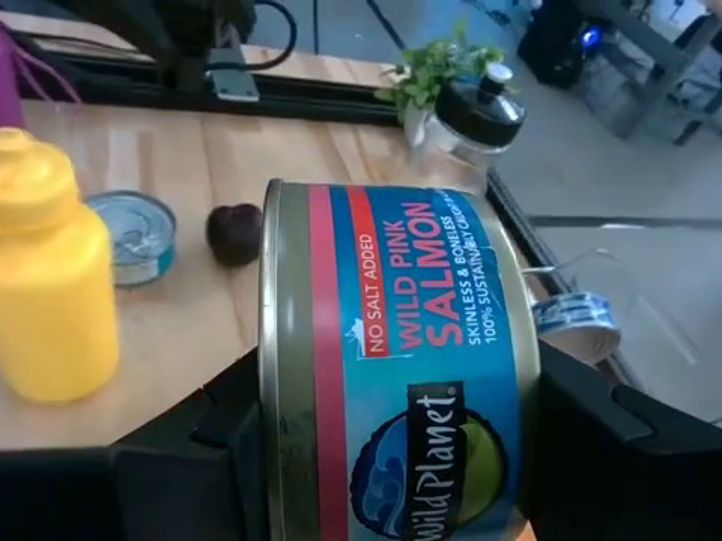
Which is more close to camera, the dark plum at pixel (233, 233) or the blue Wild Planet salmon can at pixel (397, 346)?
blue Wild Planet salmon can
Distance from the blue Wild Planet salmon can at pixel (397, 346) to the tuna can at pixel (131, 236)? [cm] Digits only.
38.4
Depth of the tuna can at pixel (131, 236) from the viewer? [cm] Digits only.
40.3
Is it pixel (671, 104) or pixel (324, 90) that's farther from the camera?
pixel (671, 104)
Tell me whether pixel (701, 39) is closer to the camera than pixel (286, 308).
no
